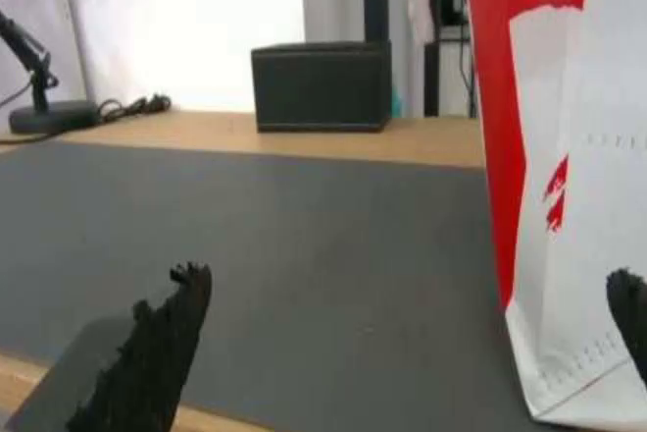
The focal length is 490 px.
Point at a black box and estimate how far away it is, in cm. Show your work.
Position in the image: (321, 84)
Edge pixels: (253, 88), (390, 86)
Span in pixels = sqrt((390 - 253)^2 + (88 - 86)^2) = 137 px
Real span ≈ 21.1 cm
Depth = focal length * real span / span in pixels = 490 * 21.1 / 137 = 75.5 cm
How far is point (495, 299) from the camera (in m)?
0.349
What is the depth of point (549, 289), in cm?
22.1
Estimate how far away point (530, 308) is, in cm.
23.6
